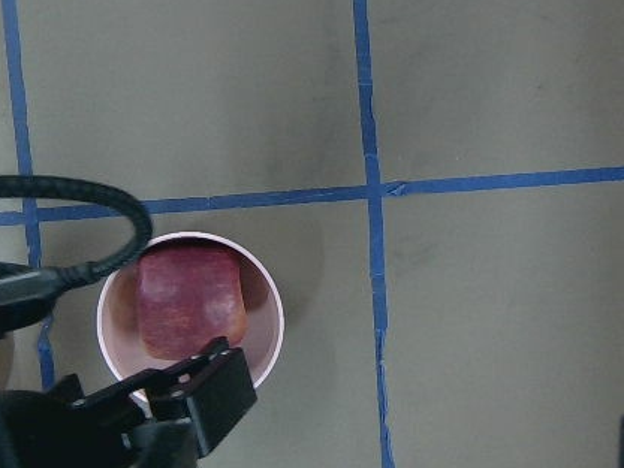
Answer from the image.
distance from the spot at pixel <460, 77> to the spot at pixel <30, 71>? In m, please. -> 0.296
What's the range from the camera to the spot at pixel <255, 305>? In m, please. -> 0.480
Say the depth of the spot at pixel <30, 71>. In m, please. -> 0.481
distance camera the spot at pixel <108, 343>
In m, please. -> 0.464
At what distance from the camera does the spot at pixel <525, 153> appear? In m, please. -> 0.480
